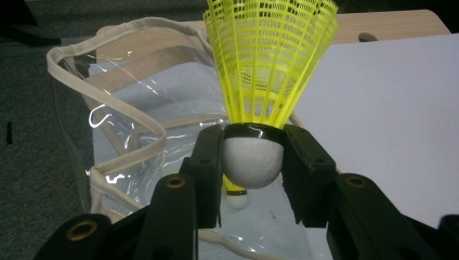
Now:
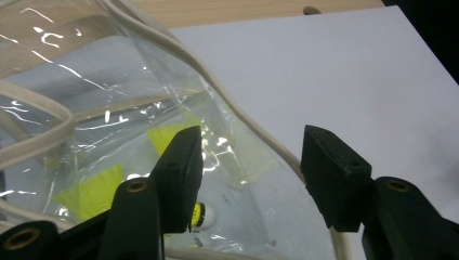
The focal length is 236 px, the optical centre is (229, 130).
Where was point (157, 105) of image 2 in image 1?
[220, 122]
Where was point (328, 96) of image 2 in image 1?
[381, 125]
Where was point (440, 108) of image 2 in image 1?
out of view
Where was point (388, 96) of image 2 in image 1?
[449, 129]
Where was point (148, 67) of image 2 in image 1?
[214, 89]
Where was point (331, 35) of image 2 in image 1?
[388, 63]
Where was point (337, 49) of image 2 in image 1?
[393, 77]
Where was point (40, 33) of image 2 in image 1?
[135, 58]
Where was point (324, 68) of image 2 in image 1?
[378, 96]
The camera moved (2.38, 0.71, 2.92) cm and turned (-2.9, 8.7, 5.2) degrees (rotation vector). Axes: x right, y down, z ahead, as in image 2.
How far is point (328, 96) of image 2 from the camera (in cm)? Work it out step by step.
Same point in image 1: (381, 125)
Lens distortion: small
With the camera's turn undone = (381, 125) rotated by (2.9, -8.7, -5.2) degrees = (333, 103)
Parallax in y = 103 - 96 = 7 px, too small to triangulate
Estimated depth ≈ 40.5 cm
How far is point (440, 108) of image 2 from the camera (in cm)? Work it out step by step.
Same point in image 1: out of view, so can't triangulate
Estimated depth ≈ 47.4 cm
